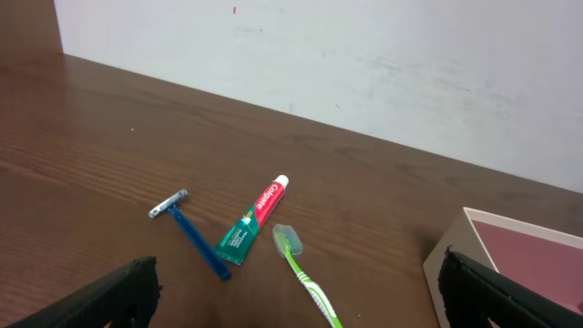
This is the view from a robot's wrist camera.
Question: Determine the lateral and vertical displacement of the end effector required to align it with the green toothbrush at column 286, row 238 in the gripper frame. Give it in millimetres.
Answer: 7 mm to the left and 140 mm down

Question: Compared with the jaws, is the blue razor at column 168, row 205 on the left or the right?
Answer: left

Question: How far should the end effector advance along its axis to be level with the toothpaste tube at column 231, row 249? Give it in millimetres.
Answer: 154 mm

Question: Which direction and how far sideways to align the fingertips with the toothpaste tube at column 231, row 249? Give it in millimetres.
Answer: 61 mm to the left

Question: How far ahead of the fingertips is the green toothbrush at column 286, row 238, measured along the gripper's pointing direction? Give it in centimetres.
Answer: 18.1 cm

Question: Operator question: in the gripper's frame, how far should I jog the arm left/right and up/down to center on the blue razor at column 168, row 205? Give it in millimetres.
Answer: 136 mm to the left and 110 mm down

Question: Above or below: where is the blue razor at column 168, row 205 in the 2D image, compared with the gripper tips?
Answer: above

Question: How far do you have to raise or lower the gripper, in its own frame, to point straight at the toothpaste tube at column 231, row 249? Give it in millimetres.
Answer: 131 mm down

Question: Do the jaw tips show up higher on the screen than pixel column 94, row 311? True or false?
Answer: true

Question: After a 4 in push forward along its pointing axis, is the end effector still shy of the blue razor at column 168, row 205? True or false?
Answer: true

